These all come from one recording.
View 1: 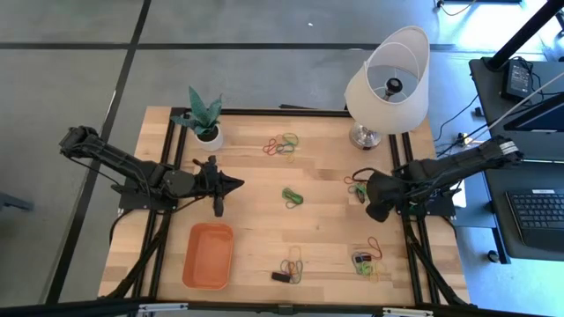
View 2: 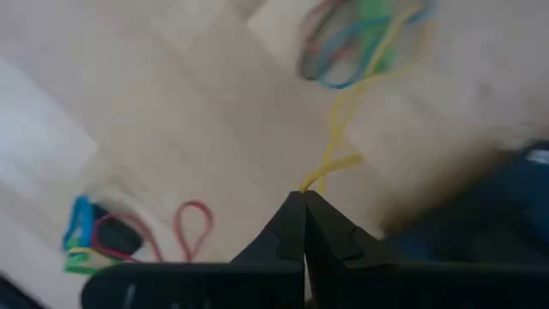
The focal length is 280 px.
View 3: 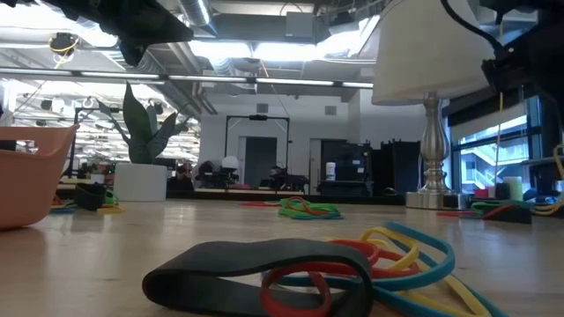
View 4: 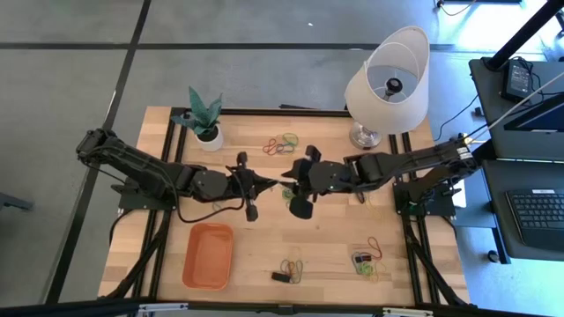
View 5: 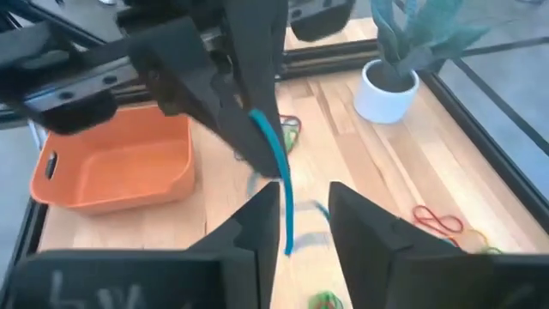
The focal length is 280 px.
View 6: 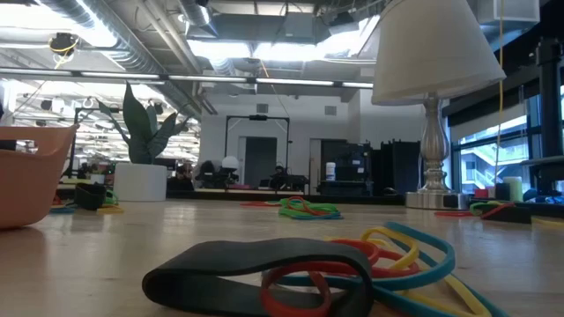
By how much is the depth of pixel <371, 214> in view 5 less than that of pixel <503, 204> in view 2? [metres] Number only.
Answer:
0.089
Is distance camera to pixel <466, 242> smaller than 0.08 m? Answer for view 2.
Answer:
No
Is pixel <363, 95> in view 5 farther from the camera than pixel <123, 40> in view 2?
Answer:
Yes
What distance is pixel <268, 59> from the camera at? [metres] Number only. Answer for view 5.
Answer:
0.121
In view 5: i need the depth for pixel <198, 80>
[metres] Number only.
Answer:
0.115
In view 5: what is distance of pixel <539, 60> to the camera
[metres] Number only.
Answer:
2.152
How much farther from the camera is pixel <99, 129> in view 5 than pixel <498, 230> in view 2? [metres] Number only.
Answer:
0.286
